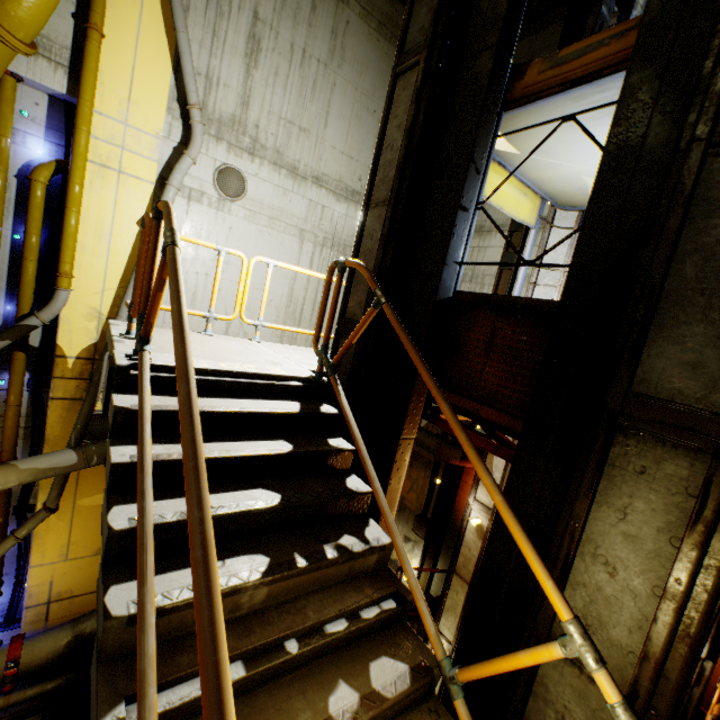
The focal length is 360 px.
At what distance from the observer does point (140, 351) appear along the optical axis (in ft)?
9.48

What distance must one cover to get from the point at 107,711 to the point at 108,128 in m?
9.28

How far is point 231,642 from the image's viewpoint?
6.87 ft

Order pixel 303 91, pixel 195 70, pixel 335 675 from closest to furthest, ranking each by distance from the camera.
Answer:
pixel 335 675
pixel 195 70
pixel 303 91

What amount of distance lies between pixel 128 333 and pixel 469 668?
13.8 ft

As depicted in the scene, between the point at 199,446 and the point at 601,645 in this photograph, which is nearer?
the point at 199,446

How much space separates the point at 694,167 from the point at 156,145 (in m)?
9.24

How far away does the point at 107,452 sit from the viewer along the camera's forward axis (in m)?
2.68

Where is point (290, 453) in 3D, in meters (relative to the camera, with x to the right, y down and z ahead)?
(-0.60, 0.82, 3.14)

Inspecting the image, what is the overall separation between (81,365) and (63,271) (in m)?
2.05

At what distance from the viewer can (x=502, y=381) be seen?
135 inches

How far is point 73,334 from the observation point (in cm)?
770

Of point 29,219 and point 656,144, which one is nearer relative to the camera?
point 656,144

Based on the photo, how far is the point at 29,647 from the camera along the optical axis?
7.67 metres

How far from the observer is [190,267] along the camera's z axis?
8.70 meters

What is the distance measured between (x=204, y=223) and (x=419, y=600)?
8.89 meters

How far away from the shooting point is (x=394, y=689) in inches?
90.0

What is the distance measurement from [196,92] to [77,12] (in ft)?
7.17

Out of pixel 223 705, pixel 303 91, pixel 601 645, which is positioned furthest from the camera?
pixel 303 91

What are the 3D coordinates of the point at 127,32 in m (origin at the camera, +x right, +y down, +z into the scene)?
(-4.58, -6.46, 7.09)

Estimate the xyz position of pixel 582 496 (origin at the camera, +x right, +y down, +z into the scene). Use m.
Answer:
(1.34, 0.82, 2.17)

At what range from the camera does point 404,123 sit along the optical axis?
3945 millimetres

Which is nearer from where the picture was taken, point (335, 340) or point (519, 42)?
point (335, 340)
